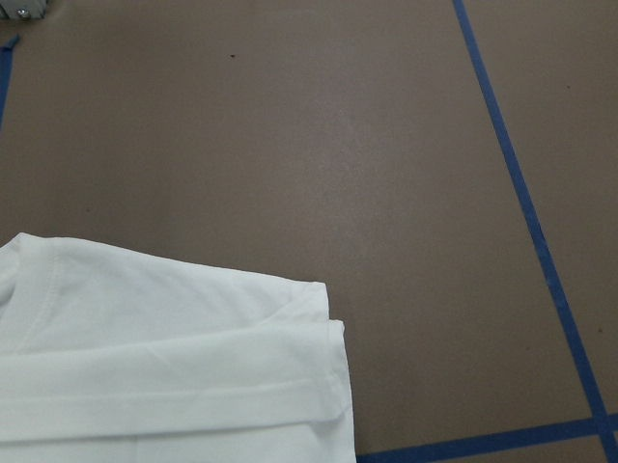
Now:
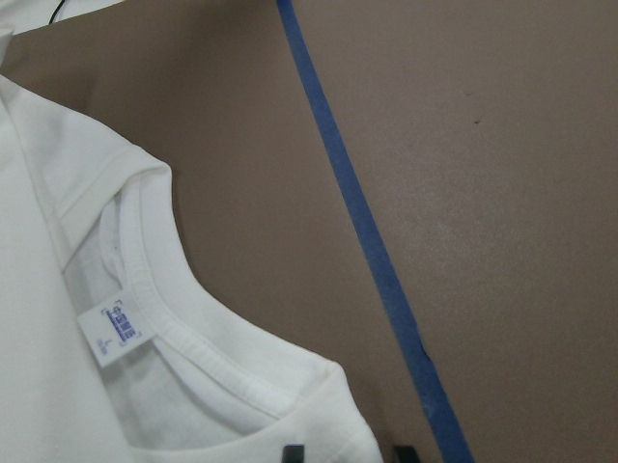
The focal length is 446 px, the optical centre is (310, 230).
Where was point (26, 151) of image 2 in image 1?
out of view
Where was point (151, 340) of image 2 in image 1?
out of view
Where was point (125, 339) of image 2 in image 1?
out of view
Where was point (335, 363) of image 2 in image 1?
out of view
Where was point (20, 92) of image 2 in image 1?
out of view
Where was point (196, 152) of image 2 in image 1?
out of view
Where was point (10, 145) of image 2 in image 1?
out of view
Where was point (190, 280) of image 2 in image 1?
out of view
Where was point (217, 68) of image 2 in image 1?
out of view
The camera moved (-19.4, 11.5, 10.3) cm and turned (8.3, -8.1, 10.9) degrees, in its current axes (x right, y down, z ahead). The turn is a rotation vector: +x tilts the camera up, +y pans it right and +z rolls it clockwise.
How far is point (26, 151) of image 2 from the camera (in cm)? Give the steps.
Match in image 1: out of view, so can't triangulate
Estimated depth ≈ 27.5 cm
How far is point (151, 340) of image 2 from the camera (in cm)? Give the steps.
Match in image 1: out of view, so can't triangulate
Estimated depth ≈ 19.4 cm
